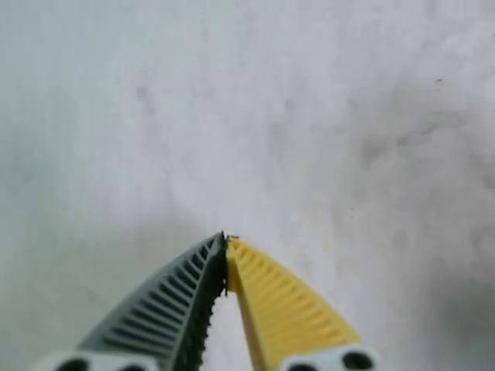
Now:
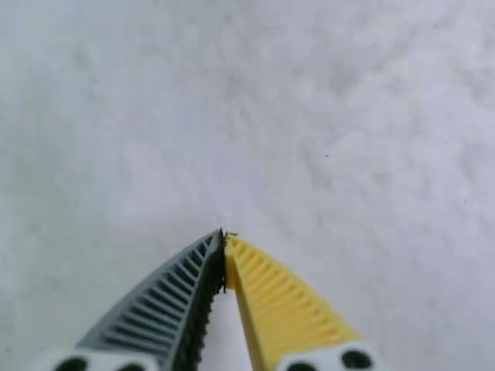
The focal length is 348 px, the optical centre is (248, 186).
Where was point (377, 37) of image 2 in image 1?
[401, 122]
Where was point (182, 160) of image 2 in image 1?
[222, 201]
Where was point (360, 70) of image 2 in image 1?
[384, 147]
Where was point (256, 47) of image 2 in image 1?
[298, 115]
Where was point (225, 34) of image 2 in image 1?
[273, 100]
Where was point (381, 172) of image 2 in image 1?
[395, 237]
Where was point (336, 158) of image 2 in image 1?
[357, 219]
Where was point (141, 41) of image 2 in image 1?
[202, 95]
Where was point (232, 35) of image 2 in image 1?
[279, 102]
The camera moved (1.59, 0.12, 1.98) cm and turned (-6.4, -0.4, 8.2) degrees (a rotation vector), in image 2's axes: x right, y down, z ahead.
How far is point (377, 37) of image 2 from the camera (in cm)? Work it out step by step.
Match in image 1: (401, 122)
Lens distortion: small
Corrected for the turn = (401, 122) rotated by (6.4, 0.4, -8.2) degrees = (395, 58)
Shift in y = 58 − 37 = 21 px
Pixels from centre = 58 − 186 = -128 px
Depth = (focal length × move down − pixels from centre × move ahead) / shift = (348 × 0.12 − (-128) × 1.98) / 21 = (41.76 − (-253.44)) / 21 = 295.2 / 21 = 14.1 cm
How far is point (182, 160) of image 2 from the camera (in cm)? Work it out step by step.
Match in image 1: (222, 201)
Lens distortion: small
Corrected for the turn = (222, 201) rotated by (6.4, 0.4, -8.2) degrees = (224, 166)
Shift in x = 224 − 182 = 42 px
Pixels from centre = 224 − 248 = -24 px
Depth = (focal length × move right − pixels from centre × move ahead) / shift = (348 × 1.59 − (-24) × 1.98) / 42 = (553.32 − (-47.52)) / 42 = 600.84 / 42 = 14.3 cm
